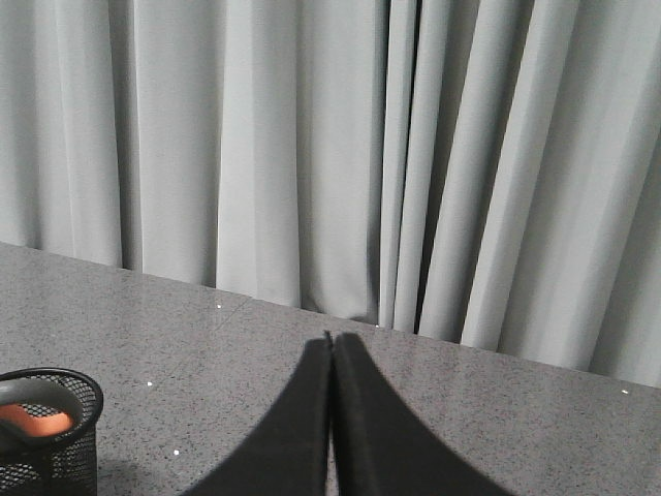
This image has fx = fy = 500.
> Which is nearer to the camera, would you say: the point at x=274, y=166 or the point at x=174, y=425?
The point at x=174, y=425.
> Can you tell how far the point at x=92, y=422 is from the camera? (in mm)
322 mm.
> camera to the point at x=562, y=339 distance pls
(in mm)
679 mm.
> How far does the camera sit from the point at x=506, y=65? (in mm)
623 mm.
> How far off is the point at x=278, y=230 from whoever took this picture? (in mm)
711 mm.
